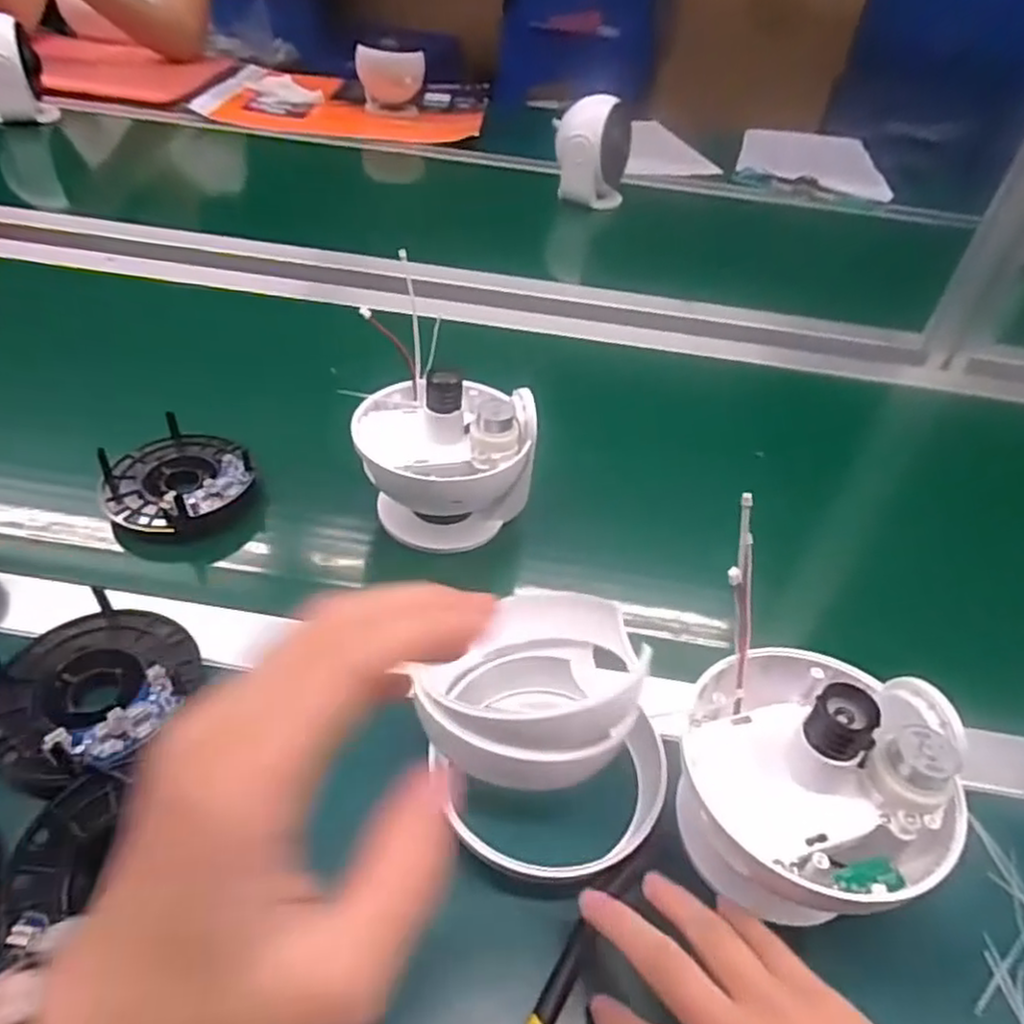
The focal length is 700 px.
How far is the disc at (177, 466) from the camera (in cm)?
50.3
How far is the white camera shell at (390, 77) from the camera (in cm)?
120.8
